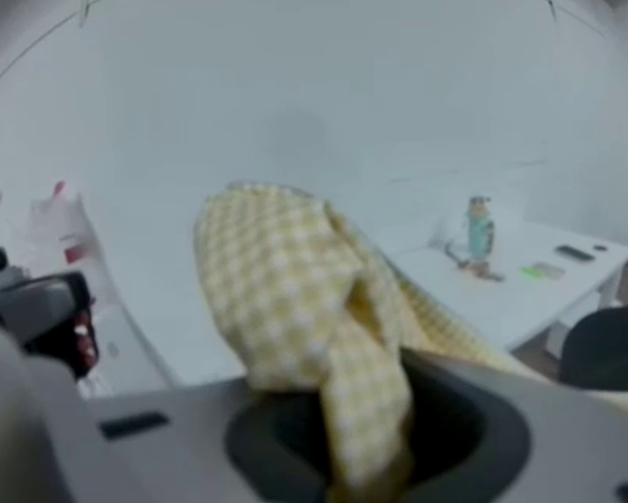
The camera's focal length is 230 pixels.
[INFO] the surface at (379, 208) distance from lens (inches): 34.3
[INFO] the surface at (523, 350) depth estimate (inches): 38.1
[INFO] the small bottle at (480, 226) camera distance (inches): 27.5
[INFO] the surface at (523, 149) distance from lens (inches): 30.9
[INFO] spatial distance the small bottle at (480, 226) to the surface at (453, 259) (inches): 6.3
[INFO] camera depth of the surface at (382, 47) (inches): 26.7
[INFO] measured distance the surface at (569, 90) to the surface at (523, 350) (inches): 65.9
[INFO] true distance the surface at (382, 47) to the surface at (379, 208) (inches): 25.4
